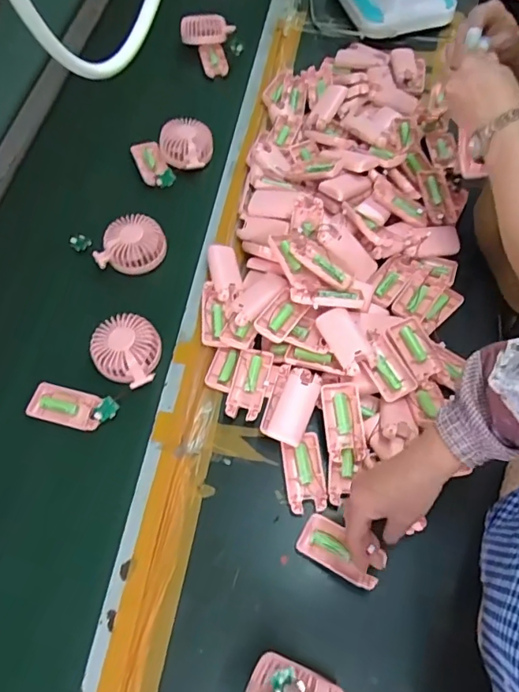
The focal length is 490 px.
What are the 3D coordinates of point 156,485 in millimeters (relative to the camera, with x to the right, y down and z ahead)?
(-123, 167, 588)

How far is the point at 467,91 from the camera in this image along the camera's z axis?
54.8 cm

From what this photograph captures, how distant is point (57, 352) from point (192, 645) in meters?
0.40

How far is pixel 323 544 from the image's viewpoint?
1.797 ft

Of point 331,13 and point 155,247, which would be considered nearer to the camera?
point 155,247

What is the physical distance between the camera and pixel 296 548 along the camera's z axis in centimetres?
55.9

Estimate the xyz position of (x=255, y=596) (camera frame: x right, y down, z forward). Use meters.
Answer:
(-0.004, 0.281, 0.554)

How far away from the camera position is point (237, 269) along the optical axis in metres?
0.72

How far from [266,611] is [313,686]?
0.418 feet

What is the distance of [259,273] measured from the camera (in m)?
0.73

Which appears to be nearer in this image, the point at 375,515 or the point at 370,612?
the point at 375,515

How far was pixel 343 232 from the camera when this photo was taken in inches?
26.88

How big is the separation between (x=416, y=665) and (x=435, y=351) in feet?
1.17

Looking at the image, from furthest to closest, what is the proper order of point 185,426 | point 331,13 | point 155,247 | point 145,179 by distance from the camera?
point 331,13 → point 145,179 → point 155,247 → point 185,426

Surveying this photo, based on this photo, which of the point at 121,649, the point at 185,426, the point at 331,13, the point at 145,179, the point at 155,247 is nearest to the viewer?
the point at 121,649

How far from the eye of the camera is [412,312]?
689 millimetres

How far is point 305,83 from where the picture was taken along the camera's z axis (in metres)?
0.92

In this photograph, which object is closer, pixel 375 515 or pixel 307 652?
pixel 375 515

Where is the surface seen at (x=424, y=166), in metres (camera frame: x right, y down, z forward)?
(0.265, -0.288, 0.793)

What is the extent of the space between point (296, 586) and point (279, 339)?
29.2 cm

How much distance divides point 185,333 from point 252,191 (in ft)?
0.86

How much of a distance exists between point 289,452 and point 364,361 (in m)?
0.15

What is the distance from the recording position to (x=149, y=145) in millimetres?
859
